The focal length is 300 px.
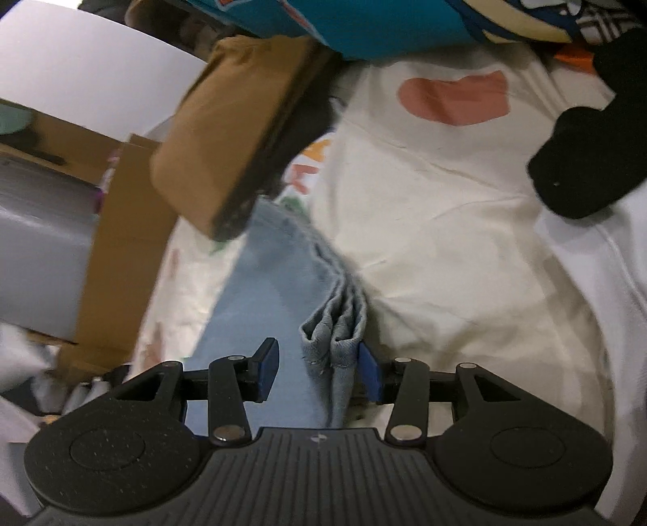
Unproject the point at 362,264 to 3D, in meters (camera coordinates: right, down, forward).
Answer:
(0.031, -0.005, 0.217)

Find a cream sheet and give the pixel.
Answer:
(445, 226)

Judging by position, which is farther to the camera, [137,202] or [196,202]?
[137,202]

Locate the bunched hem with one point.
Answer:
[337, 338]

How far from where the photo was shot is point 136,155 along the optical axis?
516mm

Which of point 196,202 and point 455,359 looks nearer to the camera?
point 455,359

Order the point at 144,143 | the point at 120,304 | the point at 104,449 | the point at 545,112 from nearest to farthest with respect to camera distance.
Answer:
1. the point at 104,449
2. the point at 545,112
3. the point at 144,143
4. the point at 120,304

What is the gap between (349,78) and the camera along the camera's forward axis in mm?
270

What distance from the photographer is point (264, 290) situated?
287mm

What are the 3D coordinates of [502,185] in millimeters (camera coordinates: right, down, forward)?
(105, -49, 145)

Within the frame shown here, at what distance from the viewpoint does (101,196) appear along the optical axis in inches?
23.89

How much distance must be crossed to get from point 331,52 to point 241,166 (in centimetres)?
15.8

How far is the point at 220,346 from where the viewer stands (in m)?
0.325

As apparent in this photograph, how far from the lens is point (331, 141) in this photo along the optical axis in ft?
0.844

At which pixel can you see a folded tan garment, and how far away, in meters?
[227,134], 0.308 meters

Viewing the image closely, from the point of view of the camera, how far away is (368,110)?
225mm

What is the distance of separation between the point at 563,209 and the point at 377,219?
0.144 metres

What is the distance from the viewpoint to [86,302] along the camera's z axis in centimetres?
70.2

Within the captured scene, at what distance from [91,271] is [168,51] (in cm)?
58.8

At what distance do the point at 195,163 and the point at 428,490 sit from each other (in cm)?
38.2
